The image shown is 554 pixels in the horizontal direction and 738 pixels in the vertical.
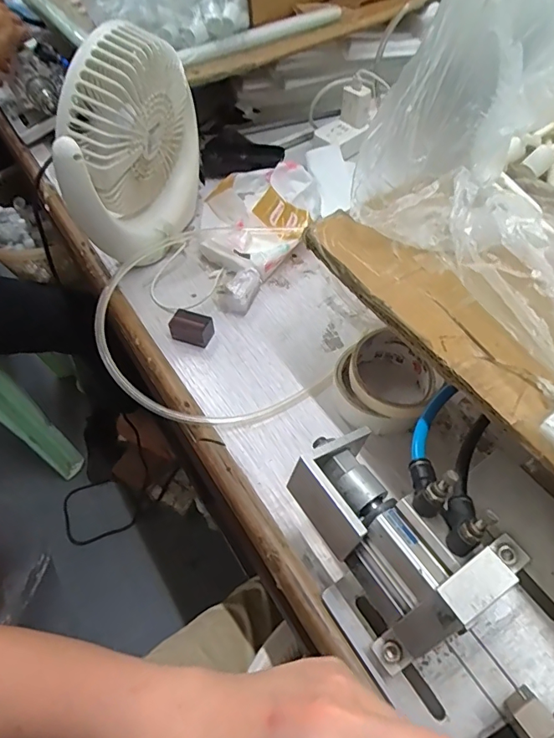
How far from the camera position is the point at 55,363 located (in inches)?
49.88

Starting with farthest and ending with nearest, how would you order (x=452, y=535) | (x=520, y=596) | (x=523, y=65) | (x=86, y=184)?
(x=86, y=184)
(x=523, y=65)
(x=520, y=596)
(x=452, y=535)

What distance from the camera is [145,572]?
1057mm

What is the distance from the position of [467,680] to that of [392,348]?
263 mm

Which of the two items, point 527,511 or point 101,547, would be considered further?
point 101,547

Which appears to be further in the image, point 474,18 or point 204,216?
point 204,216

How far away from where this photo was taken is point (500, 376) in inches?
10.35

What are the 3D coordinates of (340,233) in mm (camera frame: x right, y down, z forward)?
(47, -100, 346)

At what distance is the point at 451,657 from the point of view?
0.284 m

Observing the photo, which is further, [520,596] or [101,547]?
[101,547]

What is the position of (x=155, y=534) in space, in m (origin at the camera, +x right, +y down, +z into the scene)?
(-0.279, 0.378, 1.069)

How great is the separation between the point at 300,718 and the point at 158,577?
38.30 inches

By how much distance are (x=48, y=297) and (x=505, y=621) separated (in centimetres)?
77.1

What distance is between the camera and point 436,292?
308 mm

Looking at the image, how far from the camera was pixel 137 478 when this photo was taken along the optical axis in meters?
1.133

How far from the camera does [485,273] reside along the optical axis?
27.1 centimetres

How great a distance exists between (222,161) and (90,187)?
26.4cm

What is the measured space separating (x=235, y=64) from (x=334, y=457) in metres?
0.520

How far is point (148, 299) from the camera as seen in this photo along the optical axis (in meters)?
0.513

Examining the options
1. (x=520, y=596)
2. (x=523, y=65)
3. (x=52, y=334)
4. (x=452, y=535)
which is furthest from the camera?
(x=52, y=334)

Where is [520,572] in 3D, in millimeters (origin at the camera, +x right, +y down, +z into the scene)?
(151, 126, 289)

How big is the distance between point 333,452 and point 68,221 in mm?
492

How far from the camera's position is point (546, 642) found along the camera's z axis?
0.273 metres
